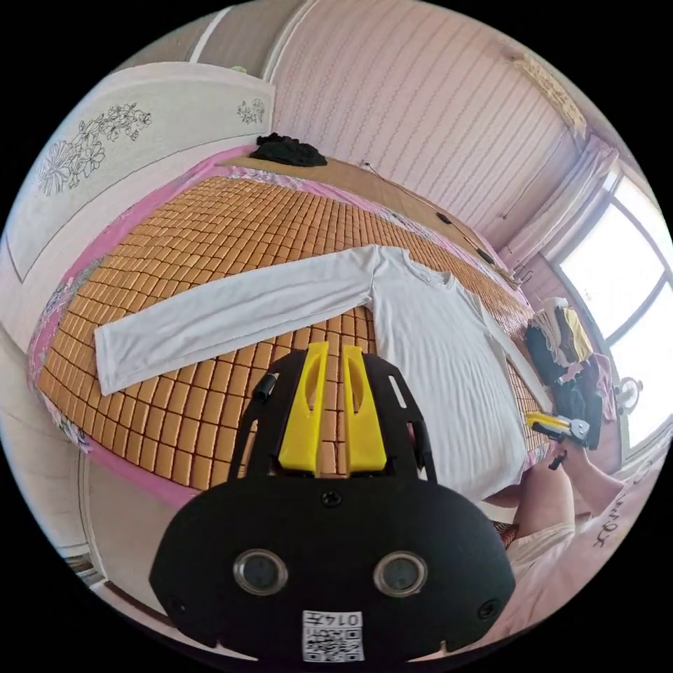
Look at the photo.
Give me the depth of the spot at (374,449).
64 millimetres.

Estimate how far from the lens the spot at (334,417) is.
238 millimetres.

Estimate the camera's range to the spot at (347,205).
609 millimetres.

